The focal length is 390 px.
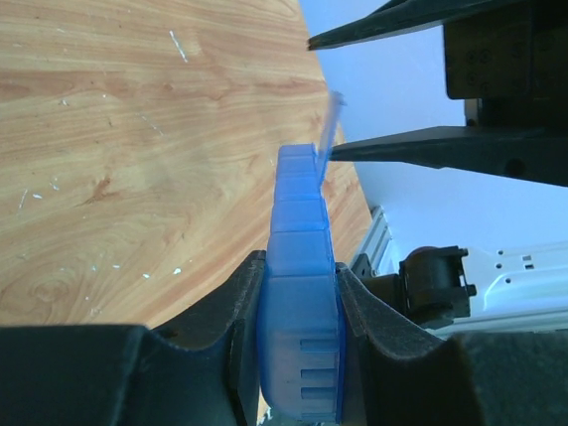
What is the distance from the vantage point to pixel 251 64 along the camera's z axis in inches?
16.99

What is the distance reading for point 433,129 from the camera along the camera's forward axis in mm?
185

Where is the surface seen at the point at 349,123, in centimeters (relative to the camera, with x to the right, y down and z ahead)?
(12.8, -17.6, 76.0)

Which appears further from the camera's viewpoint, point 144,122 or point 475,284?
point 475,284

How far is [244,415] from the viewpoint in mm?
84

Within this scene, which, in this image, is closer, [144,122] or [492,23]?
[492,23]

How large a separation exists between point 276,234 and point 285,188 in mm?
43

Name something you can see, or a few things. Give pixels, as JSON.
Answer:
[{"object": "raised lid", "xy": [331, 125]}]

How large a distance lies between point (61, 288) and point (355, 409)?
171mm

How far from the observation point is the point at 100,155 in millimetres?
232

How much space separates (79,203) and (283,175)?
0.369ft

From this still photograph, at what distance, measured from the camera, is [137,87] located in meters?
0.271

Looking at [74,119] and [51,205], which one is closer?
[51,205]

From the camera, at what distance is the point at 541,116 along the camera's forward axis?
0.530ft

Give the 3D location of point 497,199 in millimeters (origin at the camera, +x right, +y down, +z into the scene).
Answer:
(396, -26, 699)

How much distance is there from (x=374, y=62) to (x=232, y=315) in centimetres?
70.9

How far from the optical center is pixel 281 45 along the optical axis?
1.717ft

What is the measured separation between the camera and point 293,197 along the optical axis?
0.168 metres
